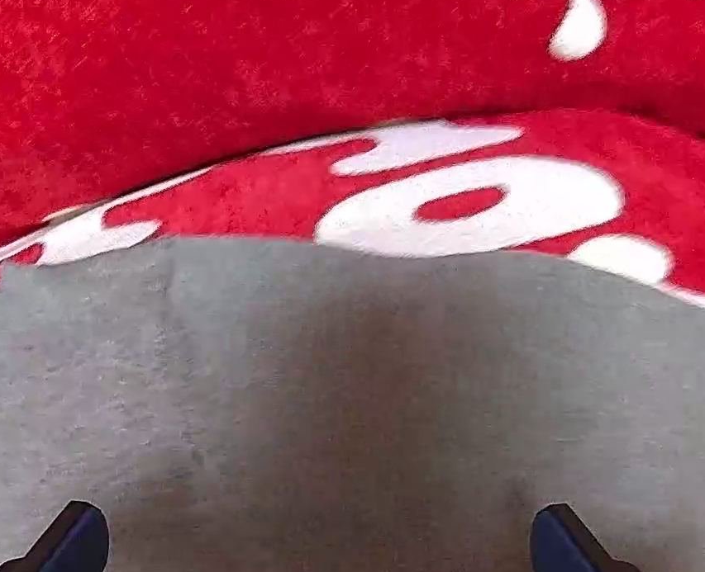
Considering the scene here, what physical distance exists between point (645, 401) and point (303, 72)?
0.190 m

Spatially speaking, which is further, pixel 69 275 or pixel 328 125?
pixel 328 125

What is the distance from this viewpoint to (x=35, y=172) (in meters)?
0.220

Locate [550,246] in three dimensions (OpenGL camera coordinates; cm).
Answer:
(8.0, 1.8, -19.5)

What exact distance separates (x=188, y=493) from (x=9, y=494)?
76mm

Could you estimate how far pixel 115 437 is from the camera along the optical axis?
14.9 centimetres

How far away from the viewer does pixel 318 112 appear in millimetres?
244

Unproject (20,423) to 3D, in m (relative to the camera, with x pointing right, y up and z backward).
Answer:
(-0.127, -0.049, -0.160)

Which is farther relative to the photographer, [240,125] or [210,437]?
[240,125]

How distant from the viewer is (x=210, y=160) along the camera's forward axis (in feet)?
0.880

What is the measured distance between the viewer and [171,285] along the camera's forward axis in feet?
0.629

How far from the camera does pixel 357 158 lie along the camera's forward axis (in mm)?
260

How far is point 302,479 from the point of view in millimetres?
131

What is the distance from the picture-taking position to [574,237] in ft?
0.649

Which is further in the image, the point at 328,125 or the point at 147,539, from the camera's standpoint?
the point at 328,125

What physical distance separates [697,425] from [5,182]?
0.316m

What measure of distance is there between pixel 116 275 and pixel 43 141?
8.2 cm
